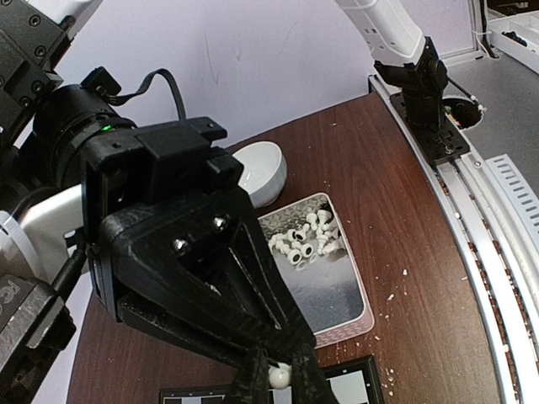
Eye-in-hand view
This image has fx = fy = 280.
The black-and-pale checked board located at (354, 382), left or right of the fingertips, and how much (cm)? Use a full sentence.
To be in line with the black-and-pale checked board located at (354, 382), the fingertips should slide 7.2 cm right.

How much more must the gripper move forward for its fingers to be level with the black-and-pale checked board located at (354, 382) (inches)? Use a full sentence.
Measured along the approach axis, the fingertips are short of the black-and-pale checked board located at (354, 382) by 3.1 in.

